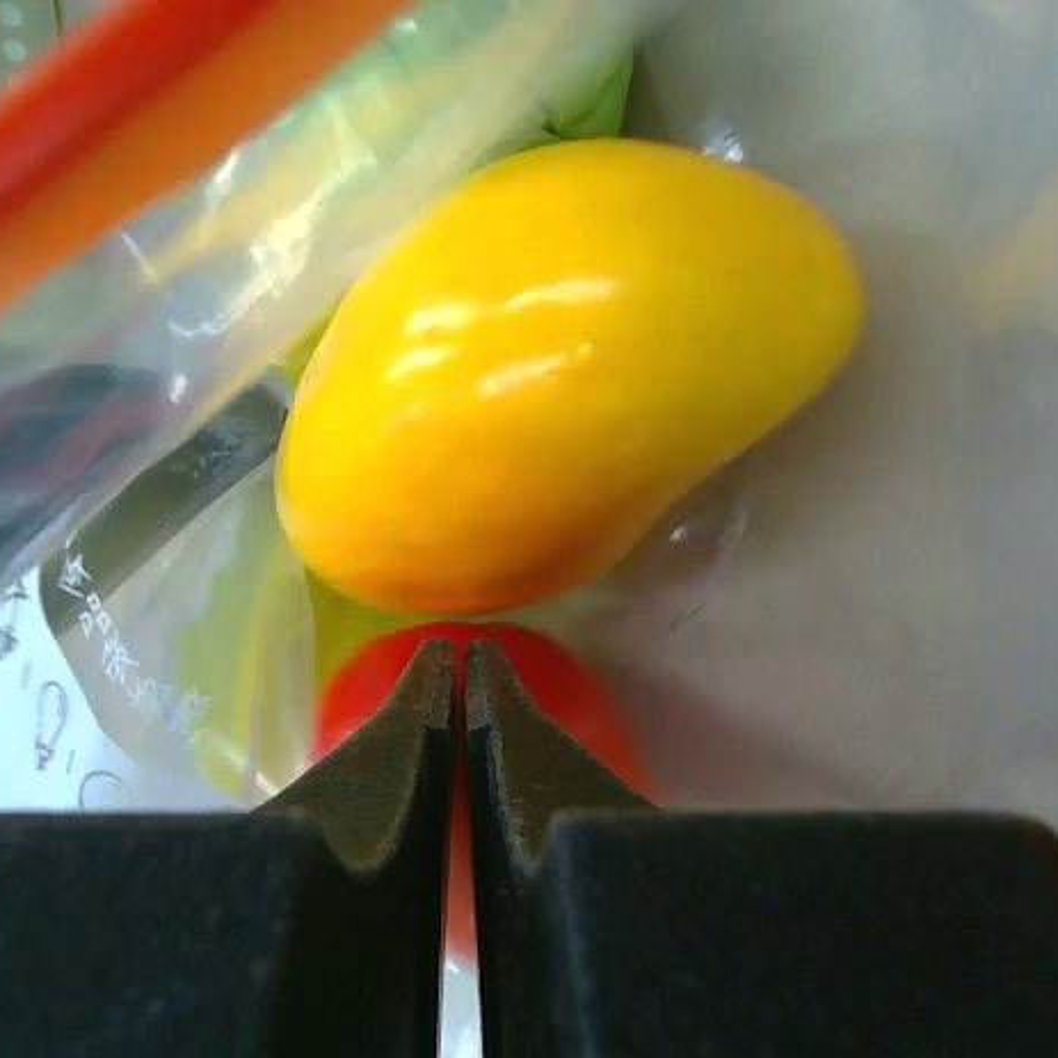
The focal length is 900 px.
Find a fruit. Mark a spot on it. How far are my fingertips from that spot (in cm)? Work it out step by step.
Where the fingertips would meet: pixel (458, 656), depth ≈ 15.0 cm
Fruit: pixel (611, 309), depth ≈ 11.6 cm
Forward = object depth − fingertip depth = 11.6 − 15.0 = -3.4 cm
Right of the fingertips ≈ 2.0 cm
Down from the fingertips ≈ -4.8 cm
Straight-line distance = √(forward² + right² + down²) = √((-3.4)² + 2.0² + (-4.8)²) = 6.2 cm
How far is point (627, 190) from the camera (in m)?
0.12
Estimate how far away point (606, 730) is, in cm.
15.7
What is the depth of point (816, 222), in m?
0.12
